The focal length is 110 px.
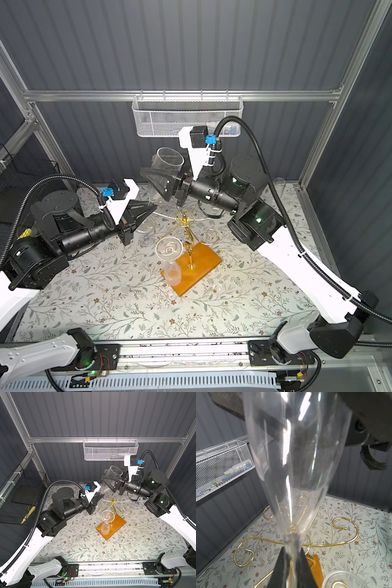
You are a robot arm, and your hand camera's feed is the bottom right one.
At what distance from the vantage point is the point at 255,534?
0.651m

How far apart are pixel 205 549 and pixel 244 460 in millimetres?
473

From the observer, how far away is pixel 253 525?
705mm

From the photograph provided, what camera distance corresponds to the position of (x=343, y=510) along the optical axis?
0.693m

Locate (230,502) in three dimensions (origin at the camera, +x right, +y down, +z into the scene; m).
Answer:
(-0.356, 0.064, 0.602)

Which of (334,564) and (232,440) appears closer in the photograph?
(334,564)

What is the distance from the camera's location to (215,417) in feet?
1.523

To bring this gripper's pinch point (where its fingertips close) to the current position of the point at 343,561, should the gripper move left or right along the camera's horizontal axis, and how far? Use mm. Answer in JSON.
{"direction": "right", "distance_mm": 215}

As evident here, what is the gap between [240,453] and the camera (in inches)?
19.12

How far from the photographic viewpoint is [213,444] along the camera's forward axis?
48.2 centimetres

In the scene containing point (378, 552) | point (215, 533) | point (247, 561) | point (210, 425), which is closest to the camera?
point (210, 425)

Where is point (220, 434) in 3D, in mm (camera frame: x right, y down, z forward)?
(-337, -238, 493)

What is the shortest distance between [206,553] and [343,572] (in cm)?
68.5

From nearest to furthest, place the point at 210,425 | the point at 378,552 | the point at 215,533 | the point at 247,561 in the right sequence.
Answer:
the point at 210,425 → the point at 378,552 → the point at 247,561 → the point at 215,533

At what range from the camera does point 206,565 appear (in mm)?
572

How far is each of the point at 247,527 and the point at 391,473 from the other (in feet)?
2.858

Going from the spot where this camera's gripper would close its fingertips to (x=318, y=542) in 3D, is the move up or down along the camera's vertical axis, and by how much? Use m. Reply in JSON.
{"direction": "down", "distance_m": 0.197}

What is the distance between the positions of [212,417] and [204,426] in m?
0.052

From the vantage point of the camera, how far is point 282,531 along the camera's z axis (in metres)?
0.087

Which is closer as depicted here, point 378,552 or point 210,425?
point 210,425

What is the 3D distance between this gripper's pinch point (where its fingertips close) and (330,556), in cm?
49.9

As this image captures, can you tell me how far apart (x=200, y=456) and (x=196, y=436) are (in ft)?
0.239

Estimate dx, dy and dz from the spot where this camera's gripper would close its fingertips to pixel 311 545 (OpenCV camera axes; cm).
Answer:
(9.2, 20.7, 45.6)

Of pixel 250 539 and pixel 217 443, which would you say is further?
pixel 250 539

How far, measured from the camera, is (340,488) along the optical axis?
80.2 cm

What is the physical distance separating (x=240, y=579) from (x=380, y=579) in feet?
1.867

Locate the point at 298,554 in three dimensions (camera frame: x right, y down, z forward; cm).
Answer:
(0.3, 4.3, 7.9)
